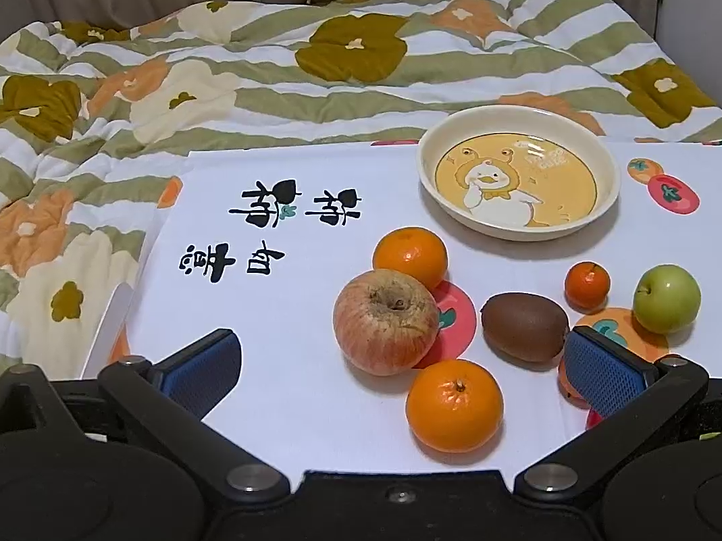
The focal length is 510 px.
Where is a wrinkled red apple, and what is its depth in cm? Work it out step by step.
Position in the image: (384, 315)
Edges: (347, 284), (421, 358)
Size in the image = √((421 - 347)² + (358 - 284)²) = 105 px
Physical size ≈ 6.9 cm
Depth = focal length × physical size / size in the image = 510 × 6.9 / 105 = 33.5 cm
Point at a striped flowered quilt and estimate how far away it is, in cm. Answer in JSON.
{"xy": [92, 119], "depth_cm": 97.5}
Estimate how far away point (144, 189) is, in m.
0.827
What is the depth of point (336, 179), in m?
0.516
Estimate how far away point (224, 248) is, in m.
0.447
